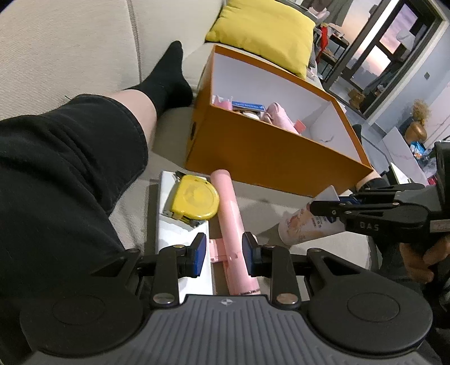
[request] Suppose the tube and the yellow tape measure swapped spots. In the image, which side of the tube would the yellow tape measure then be on: right or left?
[reply] right
[request] If every pixel's y is replaced by the image height minus y, which side of the yellow tape measure does the tube land on, right or left?
[reply] right
